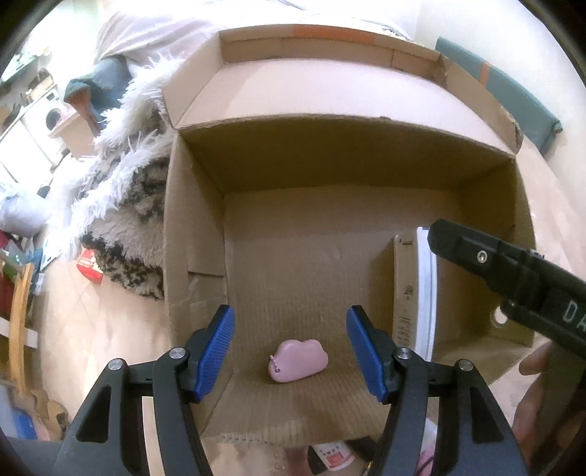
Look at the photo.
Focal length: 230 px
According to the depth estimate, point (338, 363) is 7.1 inches from the camera.
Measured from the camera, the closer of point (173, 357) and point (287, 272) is point (173, 357).
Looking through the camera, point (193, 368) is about 2.6 inches away.
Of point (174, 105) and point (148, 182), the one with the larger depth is point (148, 182).
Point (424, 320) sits 6.0 inches from the camera.
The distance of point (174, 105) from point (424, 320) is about 9.3 inches.
